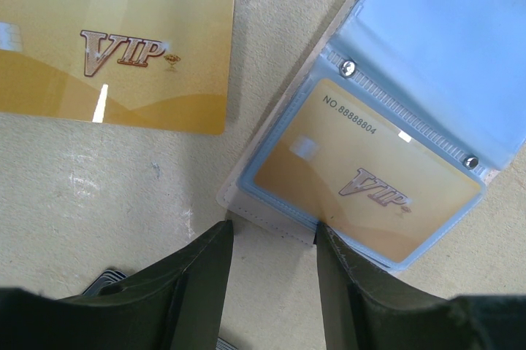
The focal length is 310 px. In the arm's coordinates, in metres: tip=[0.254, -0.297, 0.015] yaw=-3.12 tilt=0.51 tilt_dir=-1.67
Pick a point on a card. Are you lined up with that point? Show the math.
Card: pixel (346, 167)
Where the gripper would land: (273, 224)
Offset right in the image ≈ 0.032 m
Offset up in the image ≈ 0.031 m
Image right, in the arm's axes = (cos(yaw), sin(yaw)) = (cos(-3.12), sin(-3.12)) = (-1.000, -0.022)
Image up, in the arm's axes = (-sin(yaw), cos(yaw)) = (0.022, -1.000)
Move = offset right × image right + offset up × image up = 0.032 × (-1.000, -0.022) + 0.031 × (0.022, -1.000) = (-0.031, -0.032) m
Target = tip + move = (0.254, -0.297) + (-0.031, -0.032) = (0.223, -0.329) m
Length of the move = √((-0.031)² + (-0.032)²) = 0.045 m
Lined up (within 0.02 m)? 0.045 ≥ 0.02, so no
